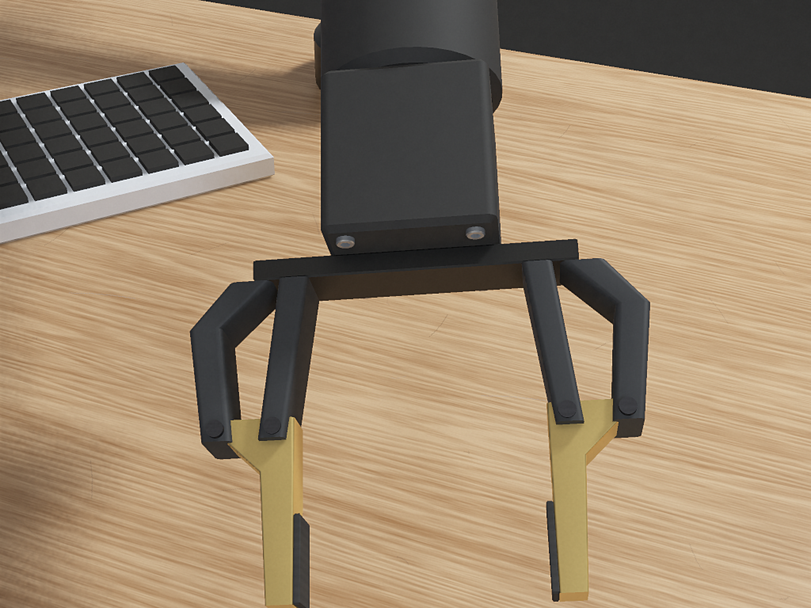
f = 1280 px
The spot at pixel 7,203 vs the spot at pixel 664,415, which is nearer the lens? Answer in a sentence.
When the spot at pixel 7,203 and the spot at pixel 664,415 are compared by distance to the camera, the closer is the spot at pixel 664,415.
distance from camera to the spot at pixel 234,421, in metres? Roughly is fine. Answer in a sentence.
In this image, the depth of the spot at pixel 234,421 is roughly 0.33 m.
What's the camera depth reading for the spot at pixel 382,294, in metres? Roughly is fine. Answer in a sentence.
The photo places the spot at pixel 382,294 at a depth of 0.35 m.
Which is closer to the camera if you compare the spot at pixel 347,50 and the spot at pixel 512,128? Answer in a sentence.
For the spot at pixel 347,50 versus the spot at pixel 512,128, closer to the camera is the spot at pixel 347,50.
What is the Euclidean distance between the spot at pixel 290,490 and the spot at pixel 512,128, in metres? Roughly is fine. Answer in a sentence.
The distance from the spot at pixel 290,490 to the spot at pixel 512,128 is 0.42 m.
i need the depth for the spot at pixel 290,490
Use metres. Roughly is fine. Answer in a sentence.
In this image, the depth of the spot at pixel 290,490 is roughly 0.32 m.
Report the point-to-point distance between the spot at pixel 664,415 and the spot at pixel 234,421. Use metres. Roughly is fine. Answer in a sentence.
The actual distance between the spot at pixel 664,415 and the spot at pixel 234,421 is close to 0.23 m.
